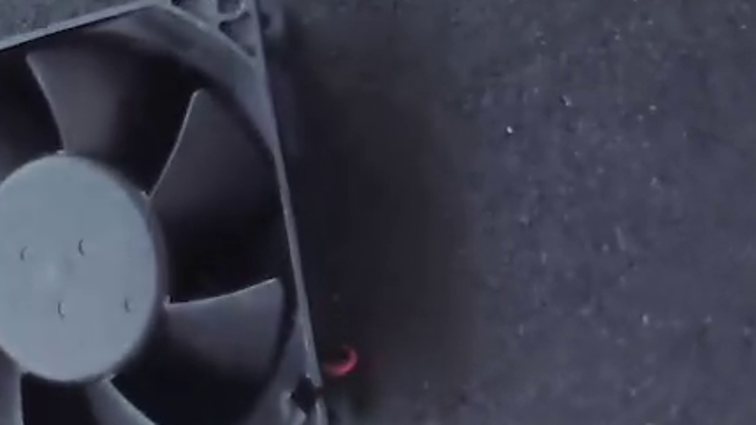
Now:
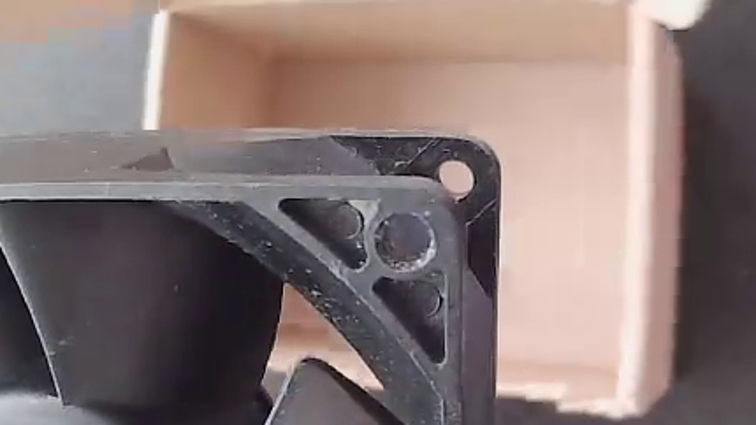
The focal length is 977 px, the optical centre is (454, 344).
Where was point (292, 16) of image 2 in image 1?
out of view
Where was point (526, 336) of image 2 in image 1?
out of view
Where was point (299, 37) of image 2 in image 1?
out of view
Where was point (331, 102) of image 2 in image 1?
out of view
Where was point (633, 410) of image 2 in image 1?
out of view
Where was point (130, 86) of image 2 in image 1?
out of view
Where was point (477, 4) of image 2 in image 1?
out of view
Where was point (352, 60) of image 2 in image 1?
out of view
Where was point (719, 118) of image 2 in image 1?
out of view
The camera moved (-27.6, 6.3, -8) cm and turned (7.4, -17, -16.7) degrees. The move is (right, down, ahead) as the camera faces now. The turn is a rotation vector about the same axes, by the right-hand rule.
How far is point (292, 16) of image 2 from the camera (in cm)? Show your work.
Same point in image 1: out of view, so can't triangulate
Estimated depth ≈ 32.2 cm
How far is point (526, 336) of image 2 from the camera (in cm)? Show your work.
Same point in image 1: out of view, so can't triangulate
Estimated depth ≈ 37.5 cm
